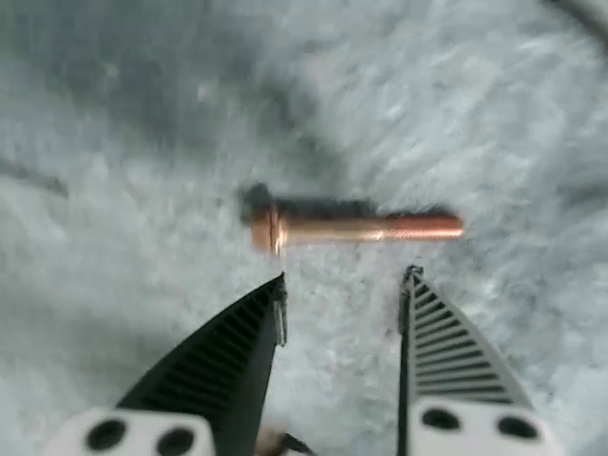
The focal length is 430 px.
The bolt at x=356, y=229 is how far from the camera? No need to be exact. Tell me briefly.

Maybe 16 centimetres.

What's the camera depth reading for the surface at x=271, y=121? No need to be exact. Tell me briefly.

The camera is 15 centimetres from the surface at x=271, y=121.

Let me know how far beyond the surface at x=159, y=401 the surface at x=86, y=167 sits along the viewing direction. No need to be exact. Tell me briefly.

The gap is 8 centimetres.

